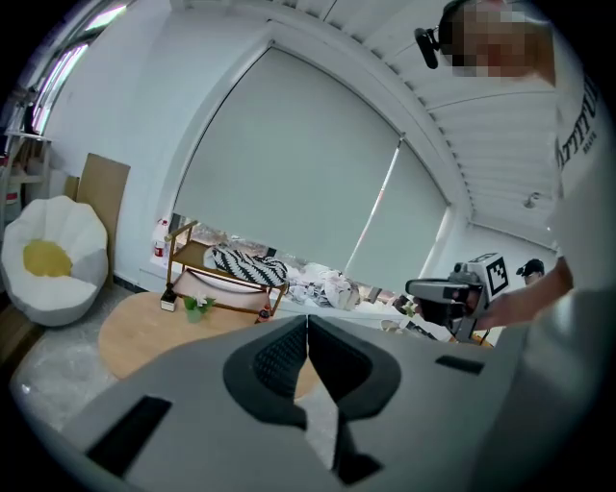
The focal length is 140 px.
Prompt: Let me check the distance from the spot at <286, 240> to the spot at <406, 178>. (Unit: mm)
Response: Looks like 1682 mm.

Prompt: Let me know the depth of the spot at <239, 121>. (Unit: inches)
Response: Its depth is about 34 in.

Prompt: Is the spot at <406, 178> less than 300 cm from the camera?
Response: Yes.

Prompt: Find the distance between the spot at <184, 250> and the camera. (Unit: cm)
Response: It's roughly 70 cm from the lens.

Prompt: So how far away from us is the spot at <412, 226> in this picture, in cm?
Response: Maybe 180 cm.

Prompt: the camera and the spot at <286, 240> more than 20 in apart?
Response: Yes.

